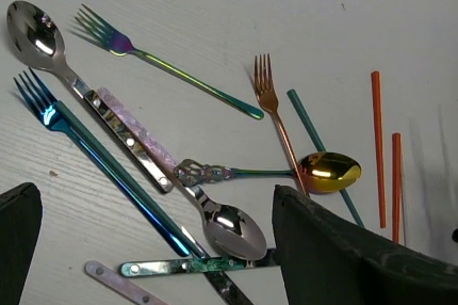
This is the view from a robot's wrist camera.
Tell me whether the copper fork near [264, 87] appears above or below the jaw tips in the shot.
above
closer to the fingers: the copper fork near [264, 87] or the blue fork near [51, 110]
blue fork
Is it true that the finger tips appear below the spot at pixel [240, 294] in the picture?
no
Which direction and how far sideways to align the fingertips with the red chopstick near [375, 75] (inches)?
10.0 to the right
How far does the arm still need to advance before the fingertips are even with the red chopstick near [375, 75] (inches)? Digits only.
12.1
